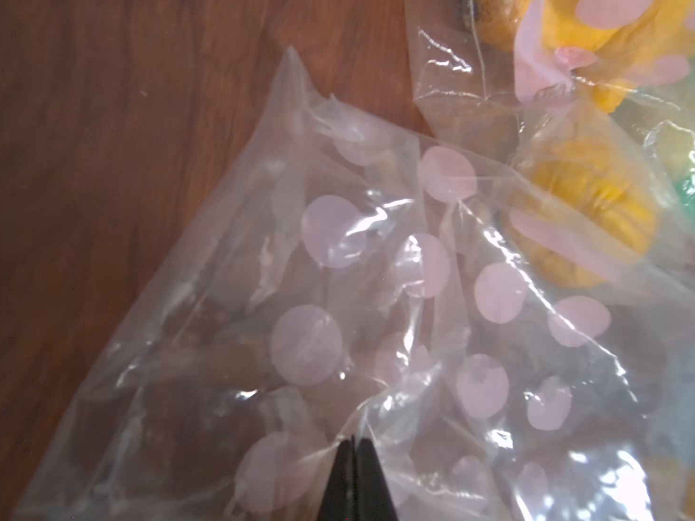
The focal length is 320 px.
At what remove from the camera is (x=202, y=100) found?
0.319 feet

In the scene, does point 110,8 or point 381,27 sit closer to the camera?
point 110,8

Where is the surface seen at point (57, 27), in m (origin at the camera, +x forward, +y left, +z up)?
(0.080, 0.069, 0.052)

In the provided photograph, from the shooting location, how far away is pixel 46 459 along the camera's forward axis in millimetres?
81

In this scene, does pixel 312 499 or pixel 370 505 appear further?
pixel 312 499

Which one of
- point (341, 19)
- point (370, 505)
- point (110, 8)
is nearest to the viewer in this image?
point (370, 505)

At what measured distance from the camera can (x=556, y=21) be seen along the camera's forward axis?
12.7 centimetres

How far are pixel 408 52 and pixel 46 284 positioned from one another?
143 millimetres

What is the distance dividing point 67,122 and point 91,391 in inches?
2.53

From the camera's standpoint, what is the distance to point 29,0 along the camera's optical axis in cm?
7.7

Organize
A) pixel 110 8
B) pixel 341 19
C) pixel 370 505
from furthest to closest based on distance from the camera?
1. pixel 341 19
2. pixel 110 8
3. pixel 370 505

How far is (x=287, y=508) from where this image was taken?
10.0 centimetres

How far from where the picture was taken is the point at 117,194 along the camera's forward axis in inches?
3.43

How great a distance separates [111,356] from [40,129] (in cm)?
5.5

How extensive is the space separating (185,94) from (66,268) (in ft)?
0.18

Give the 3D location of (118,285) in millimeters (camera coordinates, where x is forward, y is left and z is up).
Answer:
(88, 62, -6)

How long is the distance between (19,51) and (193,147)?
0.125 feet

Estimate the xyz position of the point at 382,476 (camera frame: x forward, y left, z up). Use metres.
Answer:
(0.073, -0.008, -0.048)

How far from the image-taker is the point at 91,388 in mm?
86

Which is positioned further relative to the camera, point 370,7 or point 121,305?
point 370,7

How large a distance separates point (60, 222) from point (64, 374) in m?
0.04

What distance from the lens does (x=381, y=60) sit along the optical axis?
0.425 feet

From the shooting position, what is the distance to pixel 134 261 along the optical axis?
9.0cm
